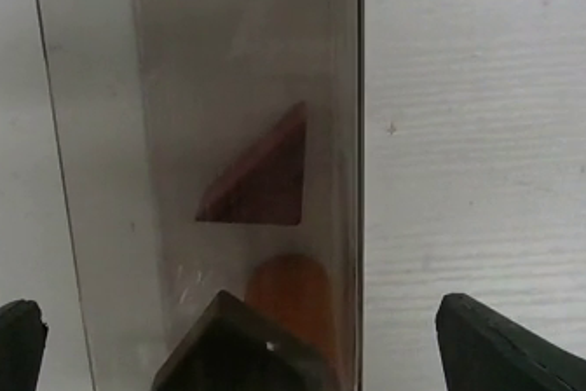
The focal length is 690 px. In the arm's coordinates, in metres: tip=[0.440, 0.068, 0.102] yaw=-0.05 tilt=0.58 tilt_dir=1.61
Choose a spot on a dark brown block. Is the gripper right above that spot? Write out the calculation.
Dark brown block: pixel (265, 173)
Going straight down, the gripper lands at: (239, 310)
Offset right in the image ≈ 0.001 m
Offset up in the image ≈ 0.016 m
Image right, in the arm's axes = (cos(yaw), sin(yaw)) = (cos(-0.05), sin(-0.05)) = (0.999, -0.050)
Image up, in the arm's axes = (-sin(yaw), cos(yaw)) = (0.050, 0.999)
Move = offset right · image right + offset up · image up = 0.001 · (0.999, -0.050) + 0.016 · (0.050, 0.999) = (0.002, 0.016) m
Goal = tip + move = (0.440, 0.068) + (0.002, 0.016) = (0.442, 0.084) m
Length of the move = √(0.002² + 0.016²) = 0.016 m
Lined up (within 0.02 m)? 0.016 < 0.02, so yes
